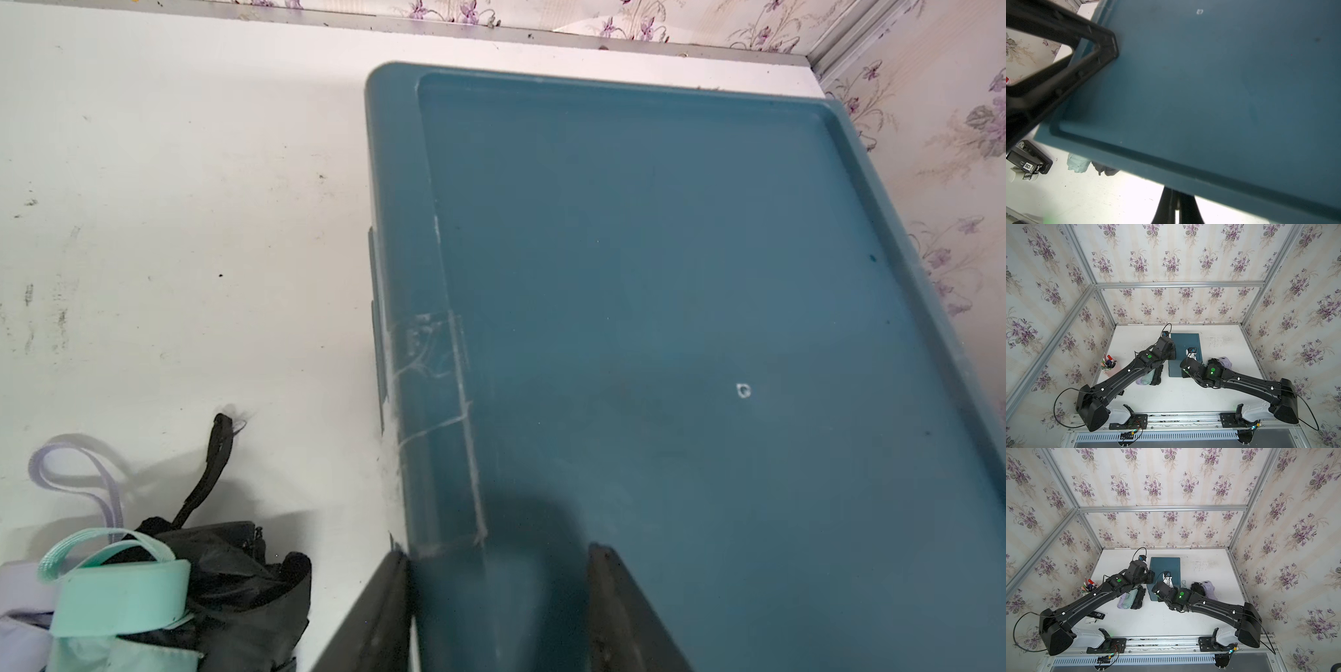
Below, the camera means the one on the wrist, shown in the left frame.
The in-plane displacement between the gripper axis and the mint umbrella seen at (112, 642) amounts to 16.9 centimeters left and 11.1 centimeters down.
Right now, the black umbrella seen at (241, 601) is 19.3 centimeters from the gripper tips.
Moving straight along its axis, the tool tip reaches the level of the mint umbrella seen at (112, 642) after 4.7 centimeters.
